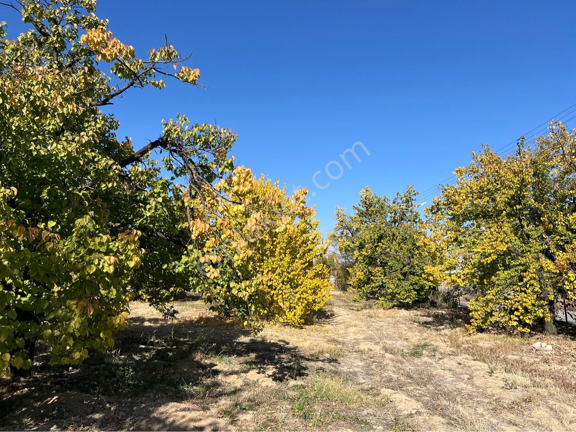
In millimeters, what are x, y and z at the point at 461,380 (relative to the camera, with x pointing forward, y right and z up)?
(8352, 4557, -4320)

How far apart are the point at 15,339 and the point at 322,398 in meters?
5.77

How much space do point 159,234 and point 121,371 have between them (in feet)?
10.7

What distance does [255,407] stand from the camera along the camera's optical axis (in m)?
6.24

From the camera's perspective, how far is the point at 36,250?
11.7ft

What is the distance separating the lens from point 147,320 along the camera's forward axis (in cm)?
1530

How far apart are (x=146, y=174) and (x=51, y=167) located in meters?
2.80

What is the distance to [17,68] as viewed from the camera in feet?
18.2

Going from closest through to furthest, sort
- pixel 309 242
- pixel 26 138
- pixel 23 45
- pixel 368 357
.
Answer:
pixel 26 138
pixel 23 45
pixel 368 357
pixel 309 242

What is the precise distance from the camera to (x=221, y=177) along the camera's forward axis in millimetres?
5348

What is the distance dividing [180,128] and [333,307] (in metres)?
19.3

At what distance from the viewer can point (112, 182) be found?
5117mm

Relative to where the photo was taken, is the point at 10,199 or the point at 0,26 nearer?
the point at 10,199

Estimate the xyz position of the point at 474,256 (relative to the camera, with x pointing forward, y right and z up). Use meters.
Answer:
(12.22, 7.19, -1.56)

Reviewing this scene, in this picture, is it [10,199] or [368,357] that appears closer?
[10,199]

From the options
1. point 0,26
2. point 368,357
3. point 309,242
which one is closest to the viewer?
point 0,26

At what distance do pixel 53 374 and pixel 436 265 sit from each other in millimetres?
13680

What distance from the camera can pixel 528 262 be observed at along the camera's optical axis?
11.0 m

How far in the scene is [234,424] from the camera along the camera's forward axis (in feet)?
18.0

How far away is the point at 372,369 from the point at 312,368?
1793 mm

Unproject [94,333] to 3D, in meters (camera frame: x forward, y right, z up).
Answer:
(3.56, -2.17, -1.32)

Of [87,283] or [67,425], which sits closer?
[87,283]

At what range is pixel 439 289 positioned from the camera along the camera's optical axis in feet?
77.2
